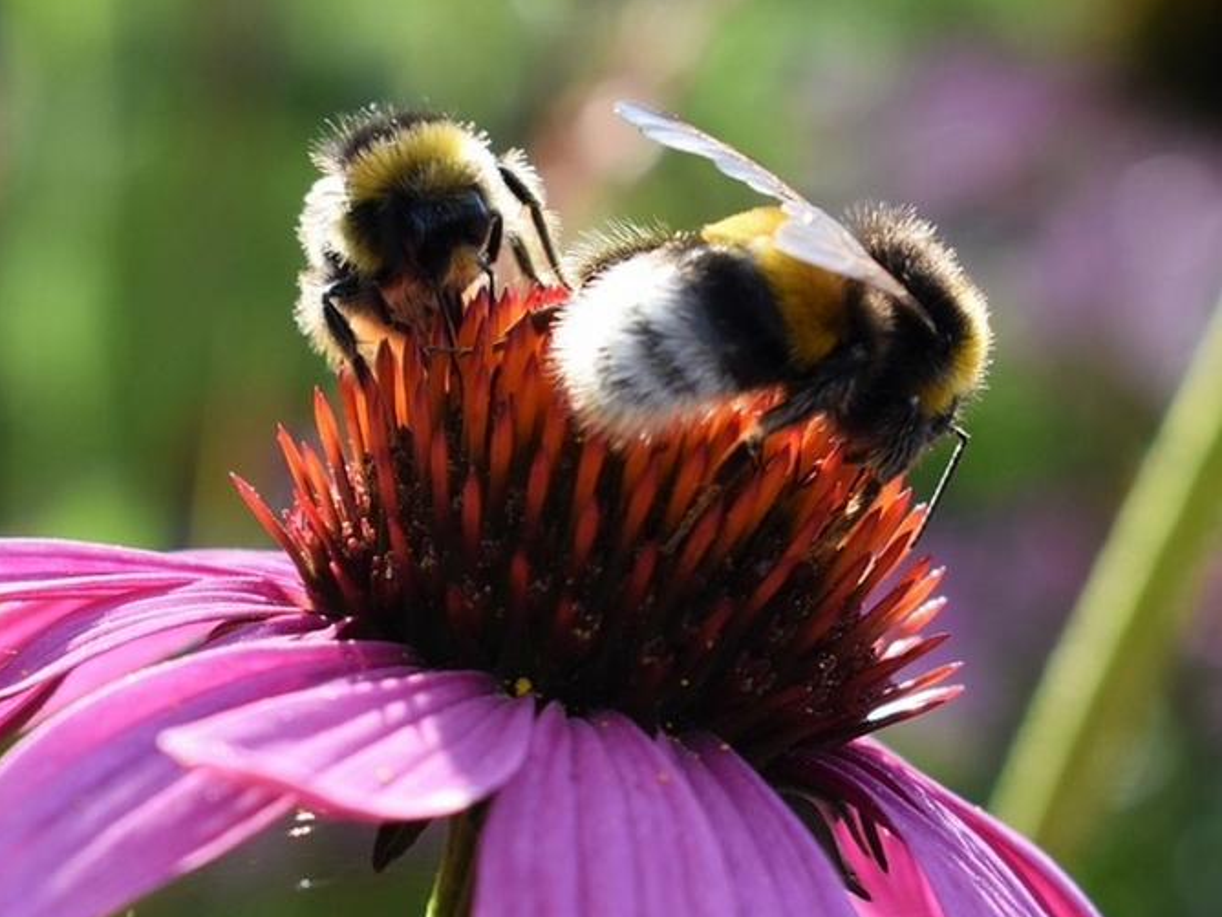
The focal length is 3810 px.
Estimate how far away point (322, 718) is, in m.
0.140
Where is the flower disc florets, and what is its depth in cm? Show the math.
Pixel: (611, 546)
Edges: (282, 442), (946, 672)
Apparent size = sqrt((946 - 282)**2 + (672 - 442)**2) = 703 px
Actual size ~ 3.0 cm
Depth = focal length * actual size / apparent size = 3810 * 3.0 / 703 = 16.3 cm
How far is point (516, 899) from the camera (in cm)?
13.4
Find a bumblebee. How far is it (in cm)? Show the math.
Pixel: (774, 319)
Edges: (569, 297), (986, 345)
Apparent size = sqrt((986 - 569)**2 + (345 - 297)**2) = 420 px
Actual size ~ 1.8 cm
Depth = focal length * actual size / apparent size = 3810 * 1.8 / 420 = 16.3 cm
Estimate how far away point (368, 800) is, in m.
0.133
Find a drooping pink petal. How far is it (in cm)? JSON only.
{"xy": [99, 815], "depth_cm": 13.3}
